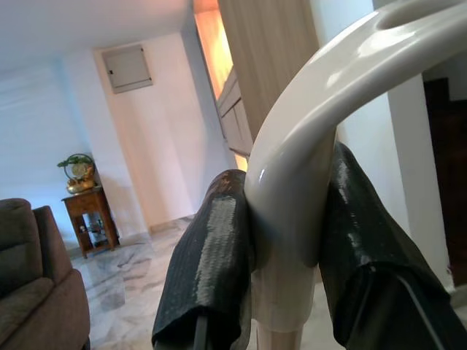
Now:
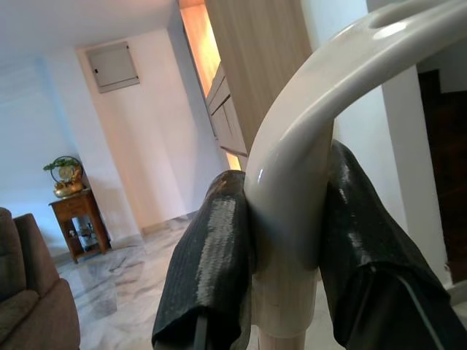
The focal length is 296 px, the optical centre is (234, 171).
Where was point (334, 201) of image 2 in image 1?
on the gripper
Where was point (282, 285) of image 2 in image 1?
on the gripper
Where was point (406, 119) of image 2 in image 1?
[411, 125]
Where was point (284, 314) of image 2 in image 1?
on the gripper
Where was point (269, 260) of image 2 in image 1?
on the gripper
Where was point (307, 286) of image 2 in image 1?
on the gripper
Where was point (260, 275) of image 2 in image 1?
on the gripper
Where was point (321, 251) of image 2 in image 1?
on the gripper
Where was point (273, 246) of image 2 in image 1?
on the gripper
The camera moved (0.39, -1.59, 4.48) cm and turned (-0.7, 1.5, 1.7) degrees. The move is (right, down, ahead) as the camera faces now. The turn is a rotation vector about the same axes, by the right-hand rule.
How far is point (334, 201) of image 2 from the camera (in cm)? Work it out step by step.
In image 1: it moves with the camera, so can't triangulate
Depth: about 6.7 cm
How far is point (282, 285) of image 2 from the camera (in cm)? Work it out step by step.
In image 1: it moves with the camera, so can't triangulate
Depth: about 8.6 cm
